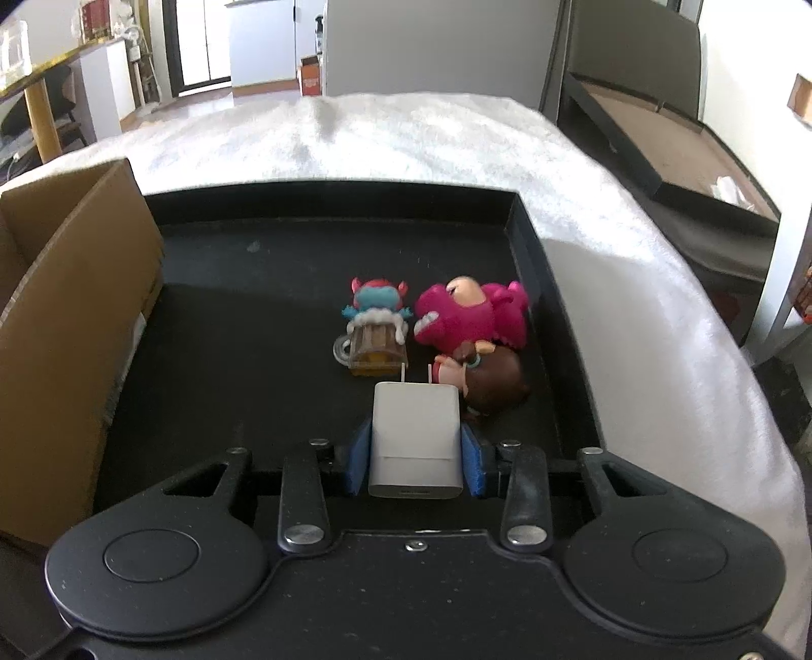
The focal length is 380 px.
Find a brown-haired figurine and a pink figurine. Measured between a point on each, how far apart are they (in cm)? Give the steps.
Brown-haired figurine: pixel (486, 372), depth ≈ 14.9 cm
Pink figurine: pixel (458, 312), depth ≈ 16.2 cm
Offset across the image ≈ 2.6 cm
Depth offset = 16.2 - 14.9 = 1.3 cm
Total distance = √(offset across the image² + depth offset²) = √(2.6² + 1.3²) = 2.9 cm
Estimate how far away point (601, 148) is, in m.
0.449
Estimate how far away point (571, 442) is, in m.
0.148
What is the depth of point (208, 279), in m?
0.203
